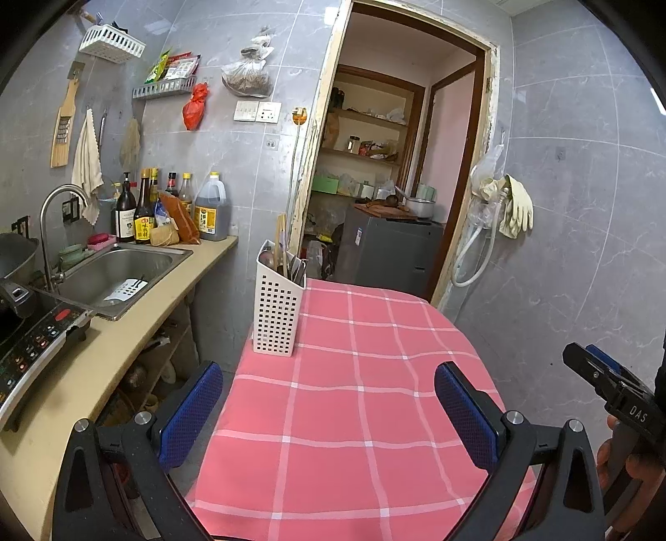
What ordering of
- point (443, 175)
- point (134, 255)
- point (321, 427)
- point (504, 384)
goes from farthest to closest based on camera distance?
point (443, 175) > point (504, 384) > point (134, 255) > point (321, 427)

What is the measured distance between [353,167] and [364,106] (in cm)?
61.0

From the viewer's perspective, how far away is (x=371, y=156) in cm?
201.0

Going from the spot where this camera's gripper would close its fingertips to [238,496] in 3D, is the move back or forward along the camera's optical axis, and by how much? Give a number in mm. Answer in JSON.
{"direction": "forward", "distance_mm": 59}

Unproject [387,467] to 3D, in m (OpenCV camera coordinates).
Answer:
(0.071, 0.214, 0.251)

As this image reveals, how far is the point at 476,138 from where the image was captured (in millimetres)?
861

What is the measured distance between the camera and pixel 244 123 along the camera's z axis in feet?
2.54

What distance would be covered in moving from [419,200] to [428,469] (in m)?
1.52

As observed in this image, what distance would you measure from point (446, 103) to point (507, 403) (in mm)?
1926

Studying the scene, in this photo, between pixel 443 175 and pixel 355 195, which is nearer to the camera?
pixel 443 175

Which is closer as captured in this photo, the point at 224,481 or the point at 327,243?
the point at 224,481

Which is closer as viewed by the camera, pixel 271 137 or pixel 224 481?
pixel 224 481

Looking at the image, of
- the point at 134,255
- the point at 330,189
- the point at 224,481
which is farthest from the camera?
the point at 330,189

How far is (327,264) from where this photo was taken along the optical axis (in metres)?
2.00

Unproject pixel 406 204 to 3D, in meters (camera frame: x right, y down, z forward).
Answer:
(0.493, -0.548, 1.525)

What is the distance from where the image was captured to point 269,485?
21.0 centimetres

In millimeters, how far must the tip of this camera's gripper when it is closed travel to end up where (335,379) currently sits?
293

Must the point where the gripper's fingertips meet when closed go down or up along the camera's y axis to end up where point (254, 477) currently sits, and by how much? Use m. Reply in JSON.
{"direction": "down", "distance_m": 0.169}

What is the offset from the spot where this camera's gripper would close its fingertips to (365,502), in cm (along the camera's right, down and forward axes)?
(4.0, 19.4, 7.3)

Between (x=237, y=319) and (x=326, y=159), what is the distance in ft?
5.40

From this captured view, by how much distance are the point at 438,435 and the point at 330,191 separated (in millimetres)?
1964

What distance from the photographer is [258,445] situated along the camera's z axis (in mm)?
256

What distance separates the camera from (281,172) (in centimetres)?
87.4

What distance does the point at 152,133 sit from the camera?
732mm

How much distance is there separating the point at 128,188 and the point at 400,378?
102.7cm

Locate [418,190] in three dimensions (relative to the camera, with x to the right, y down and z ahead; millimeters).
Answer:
(634, -700, 1633)

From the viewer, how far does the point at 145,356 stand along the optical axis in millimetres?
726
